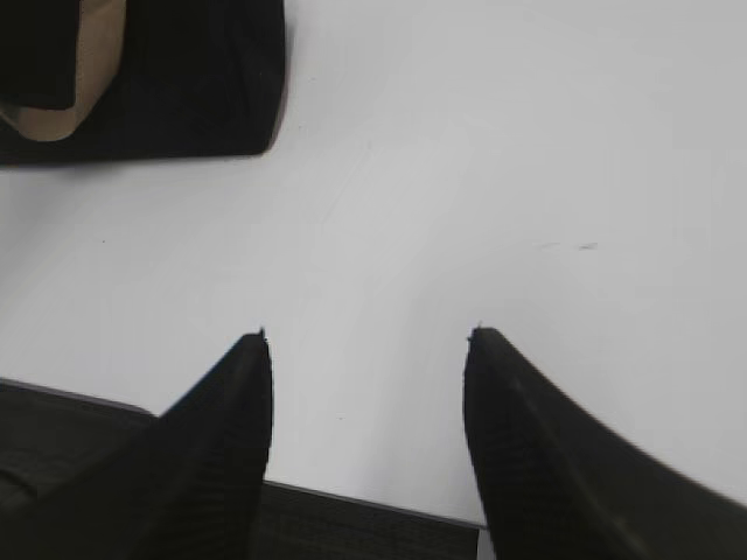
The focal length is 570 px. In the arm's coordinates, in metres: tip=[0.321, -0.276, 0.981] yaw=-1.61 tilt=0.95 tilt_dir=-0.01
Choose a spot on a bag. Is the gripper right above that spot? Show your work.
Bag: pixel (175, 82)
Spot straight below the gripper: (381, 503)
Offset right in the picture ≈ -0.119 m
Offset up in the picture ≈ 0.233 m
Picture right, in the arm's axes = (cos(yaw), sin(yaw)) = (cos(-1.61), sin(-1.61)) = (-0.039, -0.999)
Picture up, in the arm's axes = (-sin(yaw), cos(yaw)) = (0.999, -0.039)
Move = offset right × picture right + offset up × picture up = -0.119 × (-0.039, -0.999) + 0.233 × (0.999, -0.039) = (0.237, 0.110) m
New position = tip + move = (0.321, -0.276) + (0.237, 0.110) = (0.558, -0.166) m
Length of the move = √(0.237² + 0.110²) = 0.261 m
Lined up (within 0.02 m)? 0.261 ≥ 0.02, so no
